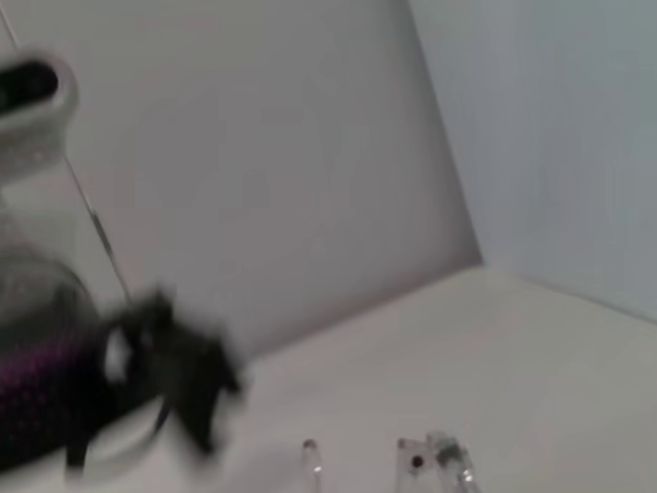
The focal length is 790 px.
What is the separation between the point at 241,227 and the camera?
0.738 m

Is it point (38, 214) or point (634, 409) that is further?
point (38, 214)

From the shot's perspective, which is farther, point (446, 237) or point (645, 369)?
point (446, 237)

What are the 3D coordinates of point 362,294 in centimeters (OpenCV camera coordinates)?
(3.4, 4.8, 79.5)

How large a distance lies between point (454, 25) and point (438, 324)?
10.60 inches

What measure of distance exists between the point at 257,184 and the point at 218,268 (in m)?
0.087

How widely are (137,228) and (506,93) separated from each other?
0.341 m

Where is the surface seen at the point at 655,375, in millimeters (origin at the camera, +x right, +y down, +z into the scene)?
(221, 88, 545)

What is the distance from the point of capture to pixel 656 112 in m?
0.544

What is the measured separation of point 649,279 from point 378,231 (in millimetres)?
263

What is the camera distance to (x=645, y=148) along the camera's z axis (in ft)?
1.857

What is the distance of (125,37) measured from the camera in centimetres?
67.1

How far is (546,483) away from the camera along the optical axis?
0.473 metres

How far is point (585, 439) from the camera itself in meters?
0.502

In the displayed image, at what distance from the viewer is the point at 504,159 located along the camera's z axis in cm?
72.1

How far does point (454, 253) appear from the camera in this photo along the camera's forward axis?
2.689 feet

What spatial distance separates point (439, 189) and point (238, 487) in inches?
14.14

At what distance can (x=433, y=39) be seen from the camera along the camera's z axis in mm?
740

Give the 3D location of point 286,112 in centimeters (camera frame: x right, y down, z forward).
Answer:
(-3.8, -12.3, 73.0)

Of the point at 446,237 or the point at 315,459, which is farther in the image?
the point at 446,237

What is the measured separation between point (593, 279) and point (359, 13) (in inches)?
12.35
